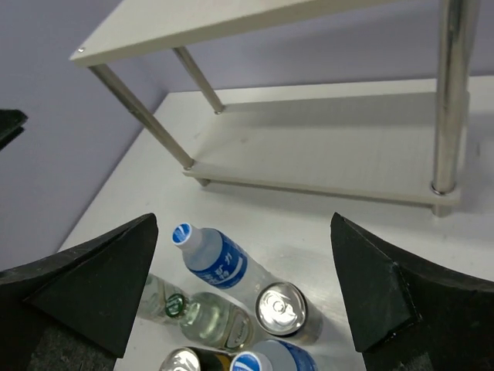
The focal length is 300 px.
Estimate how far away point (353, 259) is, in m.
0.113
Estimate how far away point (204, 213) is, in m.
0.638
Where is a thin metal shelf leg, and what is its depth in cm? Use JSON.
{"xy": [458, 13], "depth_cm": 21.5}
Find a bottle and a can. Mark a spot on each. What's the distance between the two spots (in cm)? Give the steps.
Bottle: pixel (211, 255), depth ≈ 36.4 cm
Can: pixel (285, 313), depth ≈ 31.1 cm
Offset across the image ≈ 9.6 cm
Depth offset = 36.4 − 31.1 = 5.3 cm
Total distance = √(offset across the image² + depth offset²) = √(9.6² + 5.3²) = 11.0 cm
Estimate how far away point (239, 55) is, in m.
0.746
